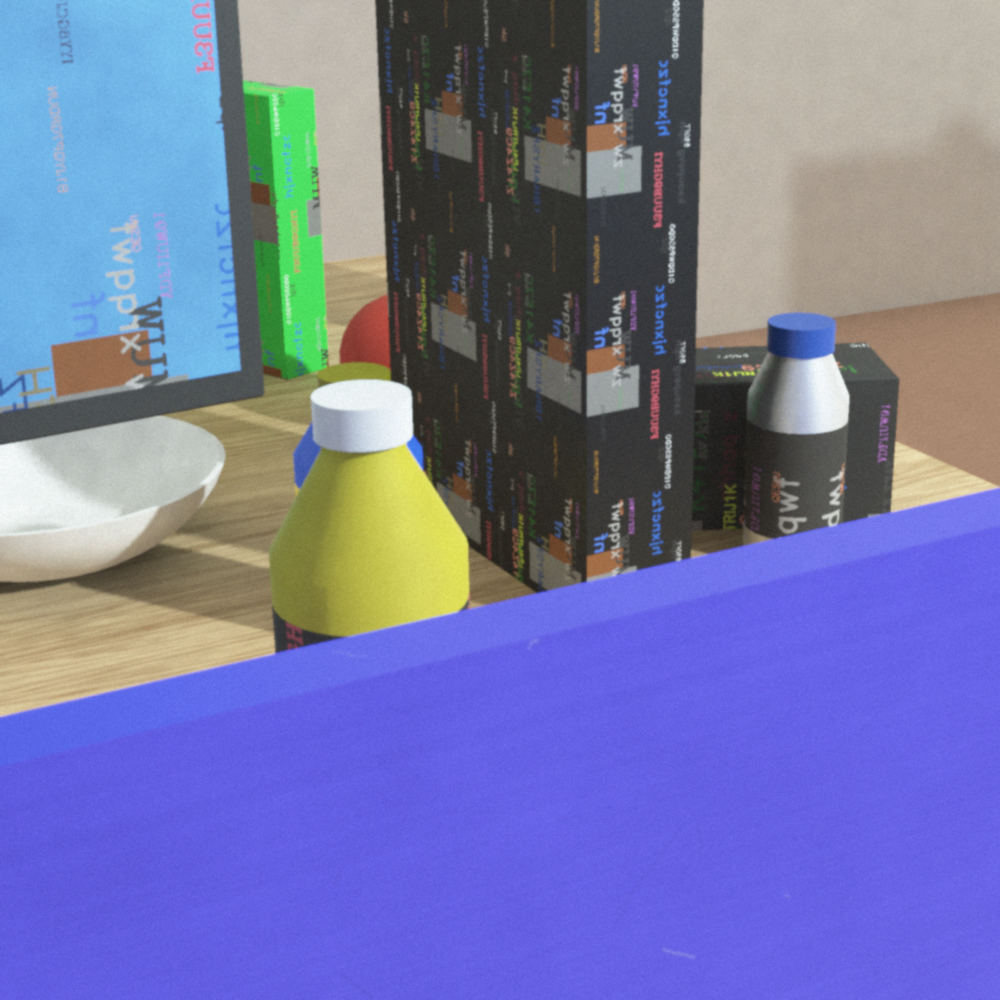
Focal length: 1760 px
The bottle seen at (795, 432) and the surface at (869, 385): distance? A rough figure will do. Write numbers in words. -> Seventy millimetres.
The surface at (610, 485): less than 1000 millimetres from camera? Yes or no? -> Yes.
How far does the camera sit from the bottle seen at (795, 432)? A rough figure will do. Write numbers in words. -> Seven hundred eighty-four millimetres.
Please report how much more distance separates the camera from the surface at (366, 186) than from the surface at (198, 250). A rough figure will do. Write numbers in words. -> Three thousand one hundred seventy millimetres.
